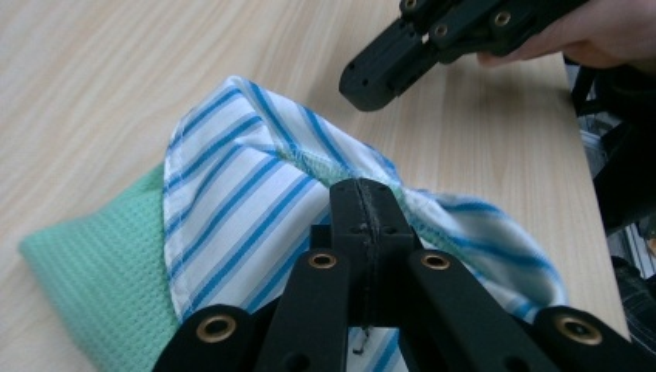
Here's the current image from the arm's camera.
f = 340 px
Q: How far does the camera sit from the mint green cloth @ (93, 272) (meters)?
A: 0.127 meters
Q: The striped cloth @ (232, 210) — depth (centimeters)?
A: 12.7 centimeters
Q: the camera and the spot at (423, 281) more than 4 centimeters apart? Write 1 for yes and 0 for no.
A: 1
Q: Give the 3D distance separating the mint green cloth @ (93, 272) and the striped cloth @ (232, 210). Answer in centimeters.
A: 5.8 centimeters
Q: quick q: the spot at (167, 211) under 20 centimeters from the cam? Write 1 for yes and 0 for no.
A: 1
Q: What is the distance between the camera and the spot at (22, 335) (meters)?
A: 0.115 meters
